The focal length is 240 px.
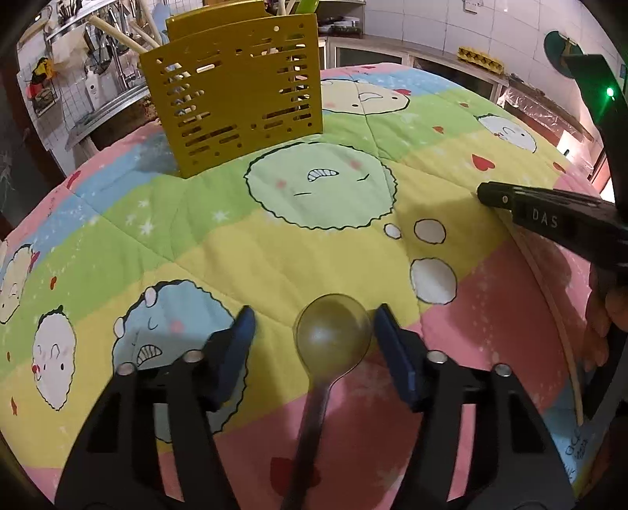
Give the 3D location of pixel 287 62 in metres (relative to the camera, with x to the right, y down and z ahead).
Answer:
(-0.023, -0.164, 0.164)

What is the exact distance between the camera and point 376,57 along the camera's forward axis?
1.05 m

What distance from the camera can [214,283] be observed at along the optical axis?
0.439 ft

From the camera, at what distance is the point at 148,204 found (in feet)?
0.59

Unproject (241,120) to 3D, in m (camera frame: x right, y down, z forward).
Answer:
(-0.065, -0.116, 0.189)

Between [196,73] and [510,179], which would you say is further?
[510,179]

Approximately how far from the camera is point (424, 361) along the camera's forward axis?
0.236 ft

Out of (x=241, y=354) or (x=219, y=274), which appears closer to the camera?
(x=241, y=354)

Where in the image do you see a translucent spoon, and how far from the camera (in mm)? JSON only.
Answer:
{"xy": [334, 334], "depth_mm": 112}

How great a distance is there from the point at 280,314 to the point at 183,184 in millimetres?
154

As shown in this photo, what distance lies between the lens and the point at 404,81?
12.91 inches

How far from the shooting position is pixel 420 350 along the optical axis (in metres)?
0.08

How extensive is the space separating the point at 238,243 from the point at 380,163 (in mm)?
134

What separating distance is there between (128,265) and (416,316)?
7.77 inches

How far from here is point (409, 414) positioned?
3.47 inches

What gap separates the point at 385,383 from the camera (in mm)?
99

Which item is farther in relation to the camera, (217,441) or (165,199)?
(165,199)

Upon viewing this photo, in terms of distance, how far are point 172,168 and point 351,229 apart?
192 millimetres
